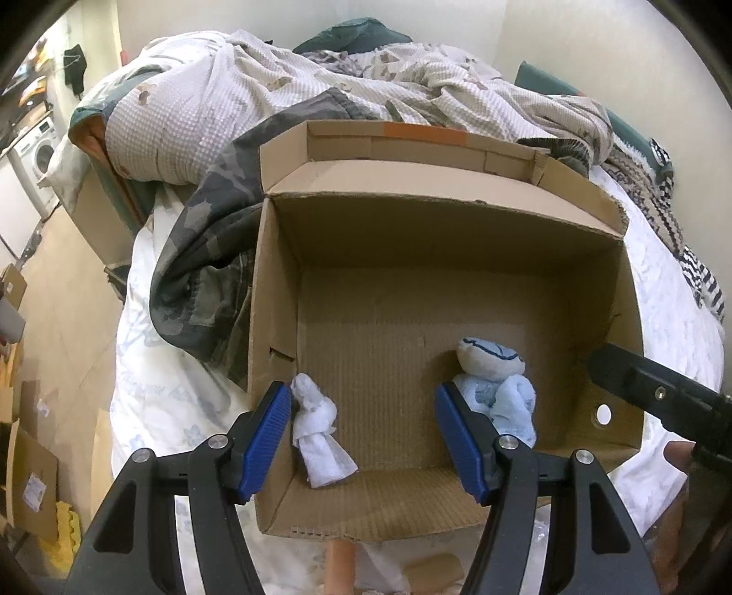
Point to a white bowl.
There isn't a white bowl in this view.
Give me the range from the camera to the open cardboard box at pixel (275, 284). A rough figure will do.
16 centimeters from the camera.
